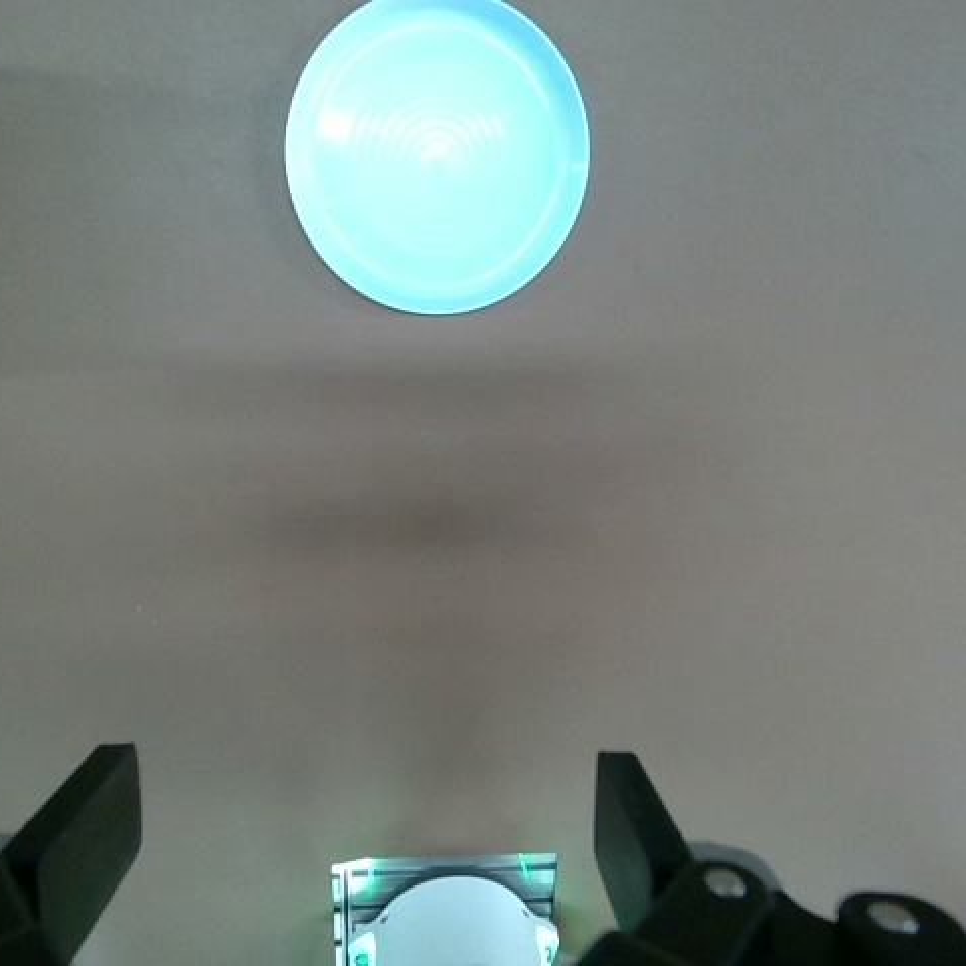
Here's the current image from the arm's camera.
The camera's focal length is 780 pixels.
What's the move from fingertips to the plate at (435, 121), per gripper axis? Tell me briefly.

2.0cm to the right, 24.4cm up and 33.9cm forward from the fingertips.

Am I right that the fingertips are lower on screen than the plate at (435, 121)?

Yes.

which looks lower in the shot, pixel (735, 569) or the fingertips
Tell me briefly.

The fingertips are lower in the shot.

